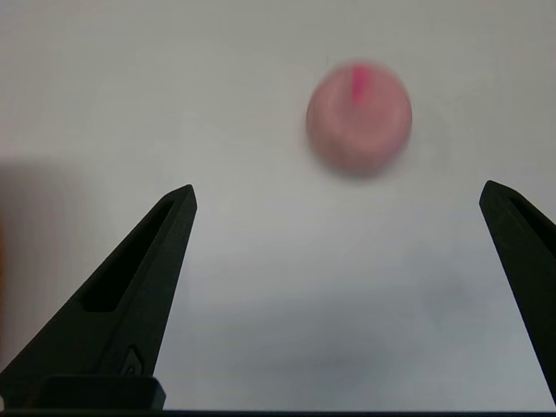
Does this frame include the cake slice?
nope
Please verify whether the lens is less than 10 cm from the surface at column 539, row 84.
nope
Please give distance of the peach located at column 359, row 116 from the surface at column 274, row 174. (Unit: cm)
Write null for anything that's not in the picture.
around 6.8 cm
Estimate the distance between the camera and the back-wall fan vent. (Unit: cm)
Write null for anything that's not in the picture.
null
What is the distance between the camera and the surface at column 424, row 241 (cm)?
around 24.1 cm
